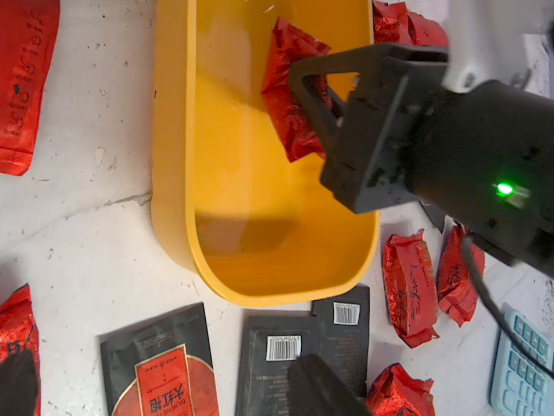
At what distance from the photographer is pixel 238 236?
301mm

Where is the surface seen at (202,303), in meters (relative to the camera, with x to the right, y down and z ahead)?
(-0.054, 0.062, 0.281)

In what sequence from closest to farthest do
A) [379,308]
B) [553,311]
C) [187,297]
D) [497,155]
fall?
[497,155] < [187,297] < [379,308] < [553,311]

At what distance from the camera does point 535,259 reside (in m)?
0.173

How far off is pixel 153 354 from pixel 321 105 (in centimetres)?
17.9

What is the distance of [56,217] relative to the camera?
0.677 feet

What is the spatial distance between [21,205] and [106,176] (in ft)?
0.174

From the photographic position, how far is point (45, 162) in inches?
7.89

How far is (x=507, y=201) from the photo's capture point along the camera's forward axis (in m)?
0.173

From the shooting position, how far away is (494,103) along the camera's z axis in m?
0.184

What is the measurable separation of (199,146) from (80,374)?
15.4 centimetres

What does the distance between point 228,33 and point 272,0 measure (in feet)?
0.200

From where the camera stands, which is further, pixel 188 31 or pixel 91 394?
pixel 91 394

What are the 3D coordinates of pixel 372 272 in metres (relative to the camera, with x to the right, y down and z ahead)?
(0.083, 0.055, 0.425)

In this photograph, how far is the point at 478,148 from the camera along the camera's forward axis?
0.590ft

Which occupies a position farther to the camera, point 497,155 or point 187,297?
point 187,297

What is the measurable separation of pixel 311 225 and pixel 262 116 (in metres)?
0.090

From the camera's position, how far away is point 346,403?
0.086 m

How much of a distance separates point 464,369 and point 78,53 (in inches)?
20.79

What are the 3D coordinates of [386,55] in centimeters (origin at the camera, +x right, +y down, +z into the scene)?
(4.7, -6.5, 18.9)

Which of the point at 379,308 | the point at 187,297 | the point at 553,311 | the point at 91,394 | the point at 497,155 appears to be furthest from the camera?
the point at 553,311

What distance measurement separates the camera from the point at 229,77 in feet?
0.958

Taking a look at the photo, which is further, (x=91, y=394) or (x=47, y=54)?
(x=91, y=394)
